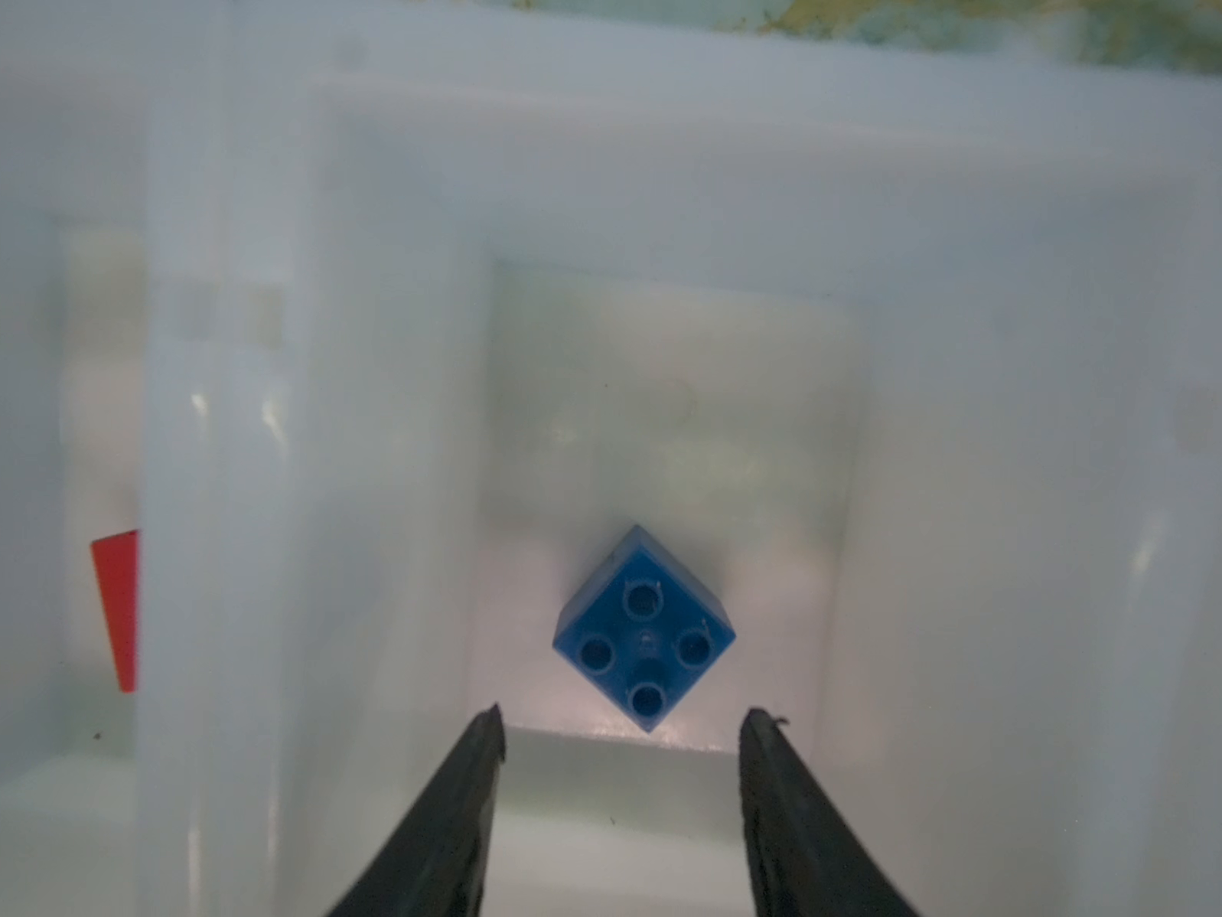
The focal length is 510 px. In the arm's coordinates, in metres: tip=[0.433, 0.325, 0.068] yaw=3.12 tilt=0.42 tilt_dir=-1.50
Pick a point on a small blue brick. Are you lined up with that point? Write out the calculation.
Small blue brick: pixel (645, 633)
Spot straight below the gripper: (615, 667)
Gap right in the picture ~ 0.008 m
Gap up in the picture ~ 0.007 m
Picture right, in the arm's axes = (cos(yaw), sin(yaw)) = (cos(3.12), sin(3.12)) = (-1.000, 0.022)
Picture up, in the arm's axes = (-sin(yaw), cos(yaw)) = (-0.022, -1.000)
Move = gap right * picture right + gap up * picture up = 0.008 * (-1.000, 0.022) + 0.007 * (-0.022, -1.000) = (-0.008, -0.007) m
Target = tip + move = (0.433, 0.325) + (-0.008, -0.007) = (0.425, 0.318) m
Length of the move = sqrt((-0.008)**2 + (-0.007)**2) = 0.011 m
Lined up (within 0.02 m)? 0.011 < 0.02, so yes
